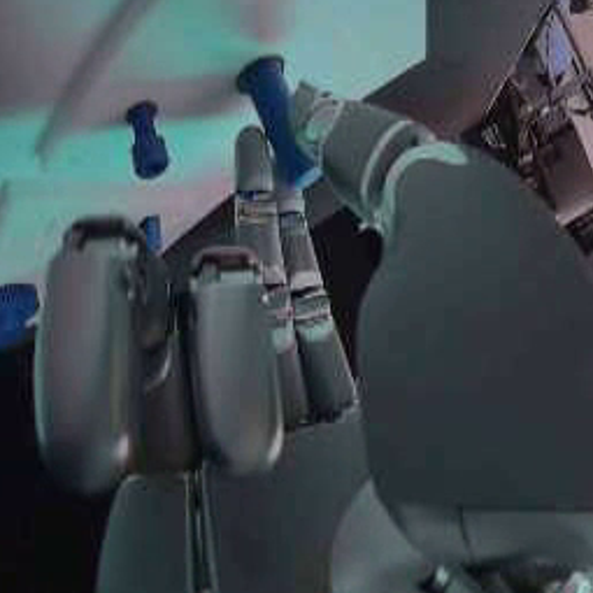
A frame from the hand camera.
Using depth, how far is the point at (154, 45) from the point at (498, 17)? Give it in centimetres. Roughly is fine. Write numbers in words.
twenty-three centimetres

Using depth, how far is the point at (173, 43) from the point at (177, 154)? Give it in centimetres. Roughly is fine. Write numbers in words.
seven centimetres

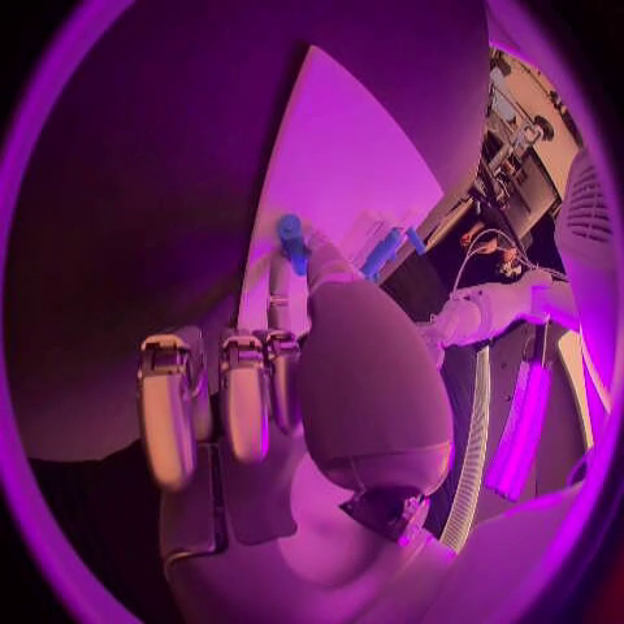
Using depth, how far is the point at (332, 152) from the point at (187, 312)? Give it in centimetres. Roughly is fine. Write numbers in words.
thirteen centimetres

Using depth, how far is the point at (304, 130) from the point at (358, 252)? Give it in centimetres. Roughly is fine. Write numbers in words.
fourteen centimetres

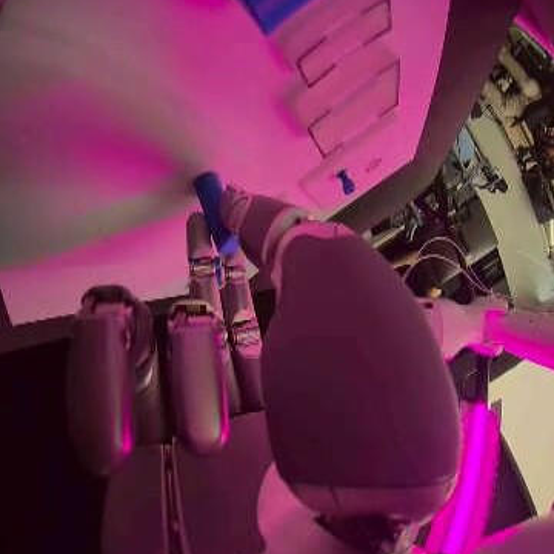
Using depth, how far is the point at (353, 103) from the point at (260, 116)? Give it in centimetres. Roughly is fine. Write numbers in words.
six centimetres

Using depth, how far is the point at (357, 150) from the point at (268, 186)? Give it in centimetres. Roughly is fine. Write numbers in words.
ten centimetres

